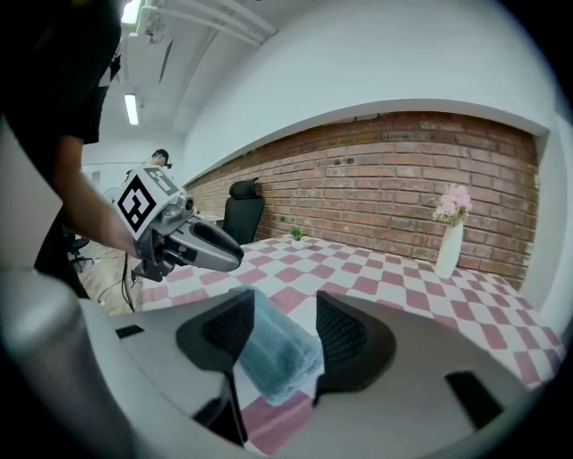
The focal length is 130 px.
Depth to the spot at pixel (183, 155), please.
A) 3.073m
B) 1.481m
A
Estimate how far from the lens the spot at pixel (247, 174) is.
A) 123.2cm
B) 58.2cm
A
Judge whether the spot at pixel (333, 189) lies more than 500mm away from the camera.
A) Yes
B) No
A
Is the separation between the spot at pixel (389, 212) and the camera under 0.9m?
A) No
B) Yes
B
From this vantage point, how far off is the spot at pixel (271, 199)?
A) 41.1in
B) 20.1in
A
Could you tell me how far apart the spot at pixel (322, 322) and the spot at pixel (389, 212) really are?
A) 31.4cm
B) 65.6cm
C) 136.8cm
B
